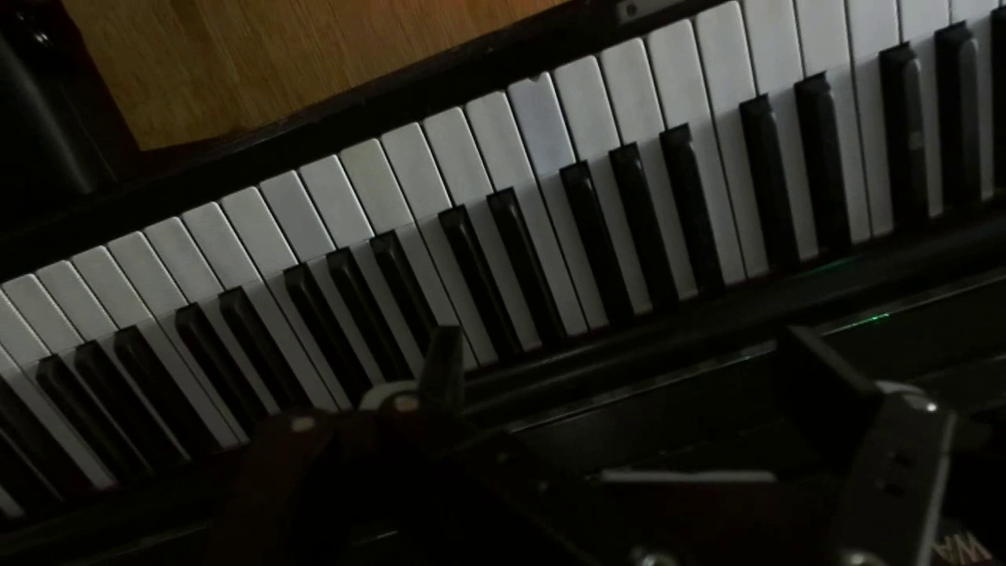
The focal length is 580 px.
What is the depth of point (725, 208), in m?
0.31
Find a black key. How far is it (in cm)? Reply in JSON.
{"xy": [574, 174], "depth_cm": 30.0}
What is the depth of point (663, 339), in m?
0.31
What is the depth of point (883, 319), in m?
0.30
